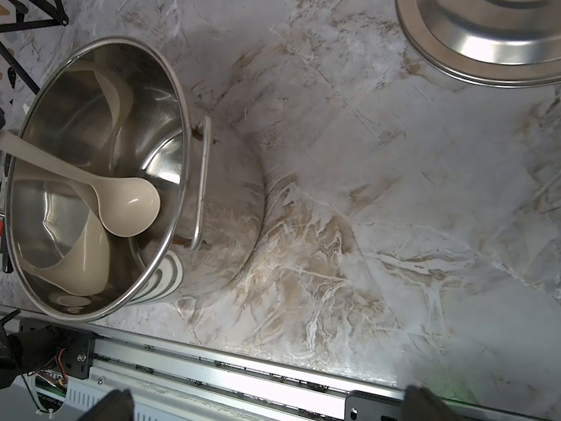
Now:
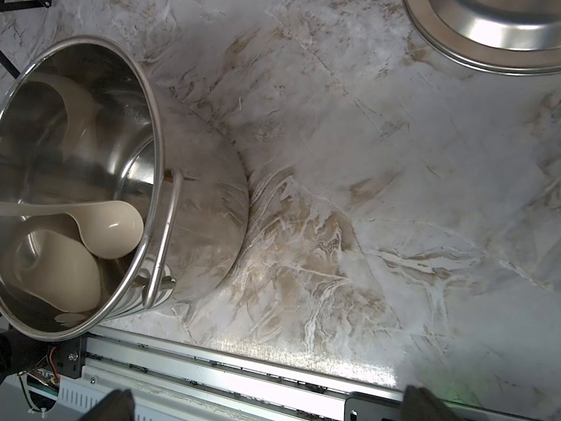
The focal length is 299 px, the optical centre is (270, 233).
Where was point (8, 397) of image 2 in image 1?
[16, 399]
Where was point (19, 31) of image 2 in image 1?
[37, 48]
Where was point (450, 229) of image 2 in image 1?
[446, 232]
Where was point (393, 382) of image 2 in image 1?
[392, 381]
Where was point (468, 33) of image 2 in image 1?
[460, 48]
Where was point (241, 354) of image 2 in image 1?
[244, 354]
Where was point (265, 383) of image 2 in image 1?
[268, 383]
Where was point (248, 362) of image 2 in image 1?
[251, 362]
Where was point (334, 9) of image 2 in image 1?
[334, 26]
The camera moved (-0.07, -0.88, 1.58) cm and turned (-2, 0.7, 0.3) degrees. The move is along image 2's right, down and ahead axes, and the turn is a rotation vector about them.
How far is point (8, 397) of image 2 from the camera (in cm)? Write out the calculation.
In image 1: (16, 399)
Lens distortion: small, but non-square pixels can throw off triangulation
Depth by eye ≈ 55.5 cm
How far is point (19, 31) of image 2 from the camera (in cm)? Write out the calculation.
In image 1: (37, 48)
Lens distortion: small, but non-square pixels can throw off triangulation
Depth by eye ≈ 63.0 cm
